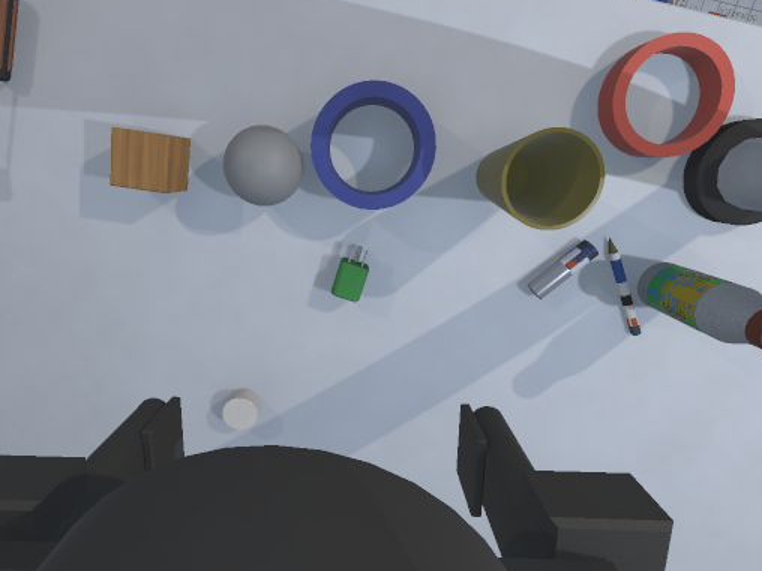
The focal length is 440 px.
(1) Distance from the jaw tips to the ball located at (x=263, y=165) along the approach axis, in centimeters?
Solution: 24.1
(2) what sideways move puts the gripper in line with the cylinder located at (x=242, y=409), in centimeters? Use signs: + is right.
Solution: -10.7
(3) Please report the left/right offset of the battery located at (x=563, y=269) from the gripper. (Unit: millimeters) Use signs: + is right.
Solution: 194
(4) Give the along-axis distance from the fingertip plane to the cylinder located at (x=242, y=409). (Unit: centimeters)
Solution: 29.5
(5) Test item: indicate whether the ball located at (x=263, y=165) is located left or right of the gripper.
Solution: left
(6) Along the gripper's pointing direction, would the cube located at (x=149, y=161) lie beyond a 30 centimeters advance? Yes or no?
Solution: no
